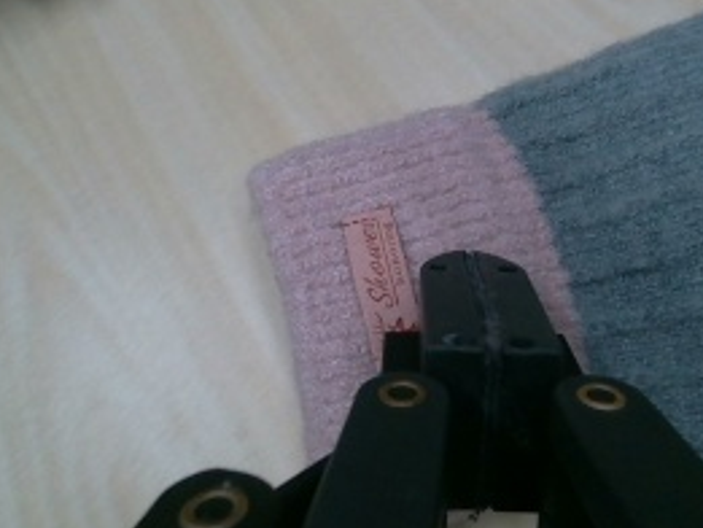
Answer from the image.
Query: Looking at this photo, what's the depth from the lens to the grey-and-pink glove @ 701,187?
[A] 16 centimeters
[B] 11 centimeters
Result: [B] 11 centimeters
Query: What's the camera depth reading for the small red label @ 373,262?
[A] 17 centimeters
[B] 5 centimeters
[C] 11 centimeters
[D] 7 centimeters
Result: [C] 11 centimeters
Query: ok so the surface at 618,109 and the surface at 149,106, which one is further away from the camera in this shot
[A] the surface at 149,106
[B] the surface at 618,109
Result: [A] the surface at 149,106
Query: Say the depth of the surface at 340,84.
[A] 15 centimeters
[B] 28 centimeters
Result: [A] 15 centimeters
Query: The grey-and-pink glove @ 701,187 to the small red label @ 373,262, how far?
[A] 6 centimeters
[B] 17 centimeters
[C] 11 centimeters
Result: [A] 6 centimeters
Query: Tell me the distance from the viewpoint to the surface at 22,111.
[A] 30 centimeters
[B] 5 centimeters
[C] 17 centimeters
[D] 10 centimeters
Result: [C] 17 centimeters
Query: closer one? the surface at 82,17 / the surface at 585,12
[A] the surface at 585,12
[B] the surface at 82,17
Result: [A] the surface at 585,12
